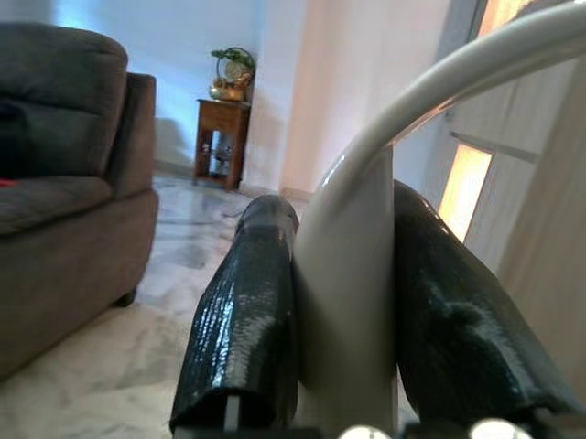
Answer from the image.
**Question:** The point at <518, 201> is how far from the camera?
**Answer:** The distance between the lens and the point at <518, 201> is 98.3 cm.

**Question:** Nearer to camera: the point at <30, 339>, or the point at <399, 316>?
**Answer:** Of the point at <30, 339> and the point at <399, 316>, the shallower in depth is the point at <399, 316>.

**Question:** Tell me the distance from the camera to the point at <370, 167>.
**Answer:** The camera sees the point at <370, 167> at a depth of 6.5 cm.

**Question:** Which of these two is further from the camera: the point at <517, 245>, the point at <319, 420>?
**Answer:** Between the point at <517, 245> and the point at <319, 420>, the object deeper in the scene is the point at <517, 245>.

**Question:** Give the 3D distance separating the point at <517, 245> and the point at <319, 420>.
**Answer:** Taking depth into account, the point at <517, 245> and the point at <319, 420> are 105.5 cm apart.

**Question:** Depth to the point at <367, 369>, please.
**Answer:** The distance from the camera to the point at <367, 369> is 7.0 cm.

